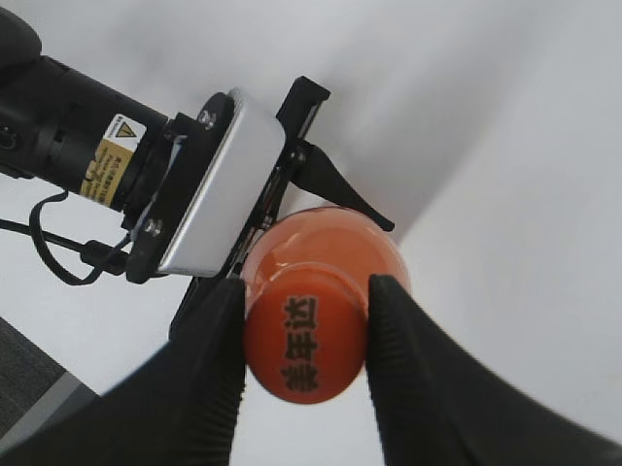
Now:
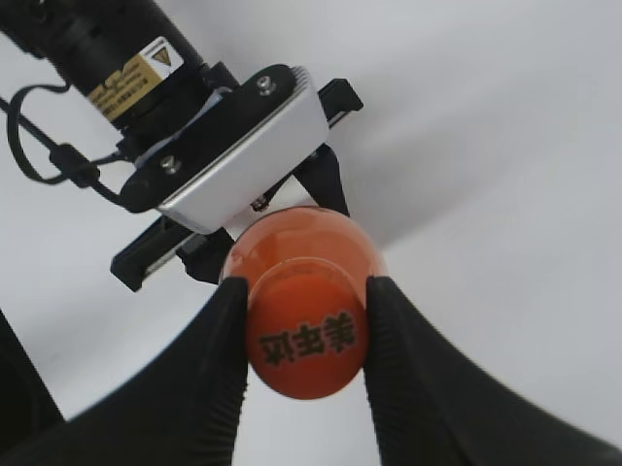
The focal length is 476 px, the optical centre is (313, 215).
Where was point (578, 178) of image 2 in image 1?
[591, 64]
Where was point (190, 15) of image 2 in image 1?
[157, 79]
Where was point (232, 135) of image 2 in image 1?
[195, 177]
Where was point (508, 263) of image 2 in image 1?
[553, 179]
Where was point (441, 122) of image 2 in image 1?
[426, 72]
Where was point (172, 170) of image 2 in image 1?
[157, 231]
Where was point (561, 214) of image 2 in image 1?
[588, 108]
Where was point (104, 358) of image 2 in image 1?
hidden
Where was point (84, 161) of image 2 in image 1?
[108, 250]
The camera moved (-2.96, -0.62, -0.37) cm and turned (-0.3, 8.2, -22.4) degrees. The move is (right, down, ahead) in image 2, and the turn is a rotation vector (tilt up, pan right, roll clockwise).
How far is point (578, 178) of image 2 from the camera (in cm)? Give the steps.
In image 1: (591, 64)
Lens distortion: small
Without the rotation = (591, 64) rotated by (0.3, -8.2, 22.4) degrees = (541, 169)
Parallax in x = 541 - 578 = -37 px
Pixels from centre = 541 - 313 = 228 px
Depth = (focal length * move right - pixels from centre * move ahead) / parallax = (476 * (-2.96) - 228 * (-0.37)) / (-37) = (-1408.96 - (-84.36)) / (-37) = -1324.6 / (-37) = 35.8 cm
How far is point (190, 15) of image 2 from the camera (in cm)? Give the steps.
In image 1: (157, 79)
Lens distortion: small
Without the rotation = (157, 79) rotated by (0.3, -8.2, 22.4) degrees = (148, 4)
Parallax in x = 148 - 190 = -42 px
Pixels from centre = 148 - 313 = -165 px
Depth = (focal length * move right - pixels from centre * move ahead) / parallax = (476 * (-2.96) - (-165) * (-0.37)) / (-42) = (-1408.96 - 61.05) / (-42) = -1470.01 / (-42) = 35.0 cm
